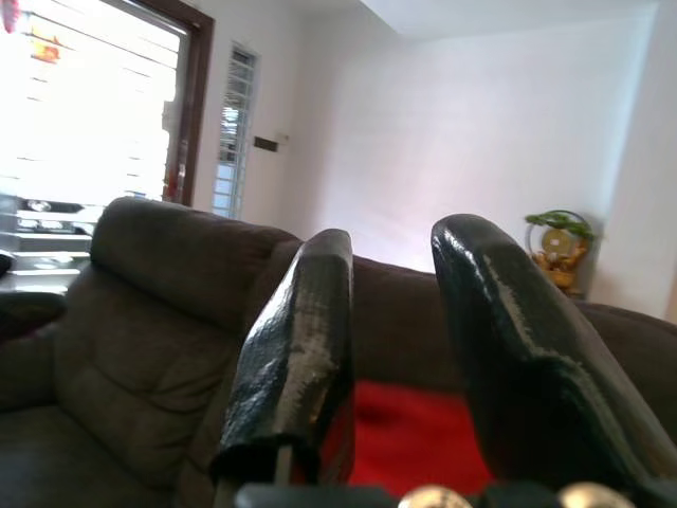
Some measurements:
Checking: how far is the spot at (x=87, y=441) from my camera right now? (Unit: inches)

Somewhere near 35.5 inches.

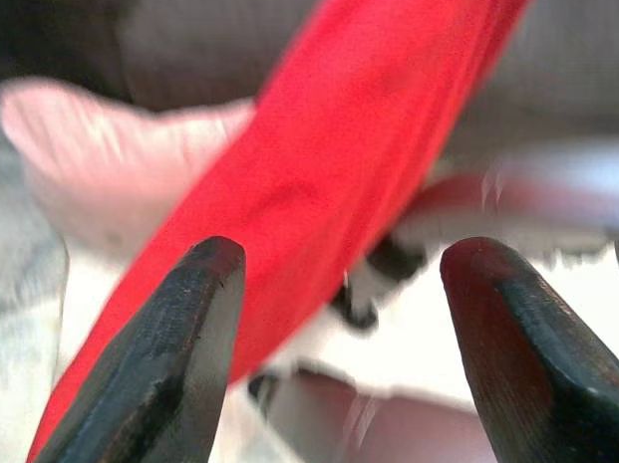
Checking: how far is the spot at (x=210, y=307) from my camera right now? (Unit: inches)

Somewhere near 2.7 inches.

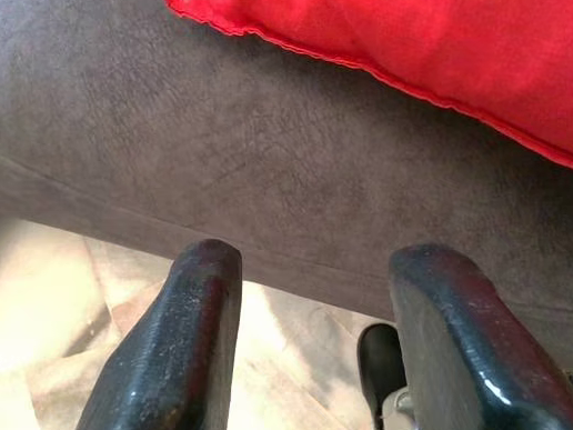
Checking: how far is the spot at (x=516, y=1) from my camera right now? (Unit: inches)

Somewhere near 5.4 inches.

